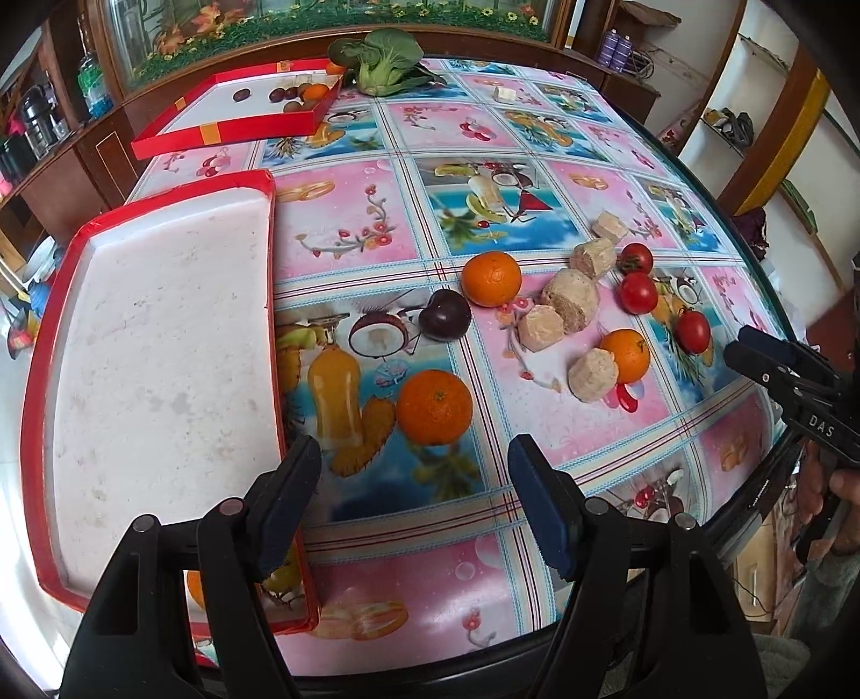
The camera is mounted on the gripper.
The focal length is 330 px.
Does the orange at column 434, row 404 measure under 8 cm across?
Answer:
Yes.
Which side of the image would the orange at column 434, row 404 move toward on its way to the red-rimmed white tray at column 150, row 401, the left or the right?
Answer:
left
